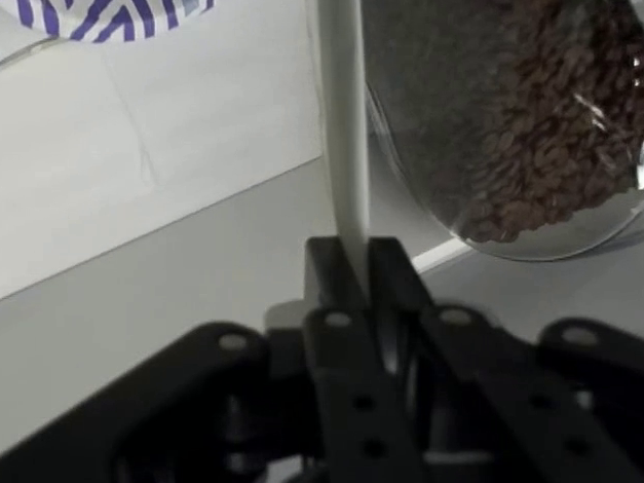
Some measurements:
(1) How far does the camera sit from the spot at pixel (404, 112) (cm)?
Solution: 42.7 centimeters.
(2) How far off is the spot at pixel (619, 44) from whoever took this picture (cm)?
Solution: 32.5 centimeters.
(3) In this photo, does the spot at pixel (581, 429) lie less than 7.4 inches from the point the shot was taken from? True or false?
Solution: True.
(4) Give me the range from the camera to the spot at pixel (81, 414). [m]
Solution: 0.101 meters.
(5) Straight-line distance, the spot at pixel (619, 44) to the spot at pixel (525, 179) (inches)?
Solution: 3.3 inches.
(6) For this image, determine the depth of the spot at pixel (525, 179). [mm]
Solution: 389 millimeters.
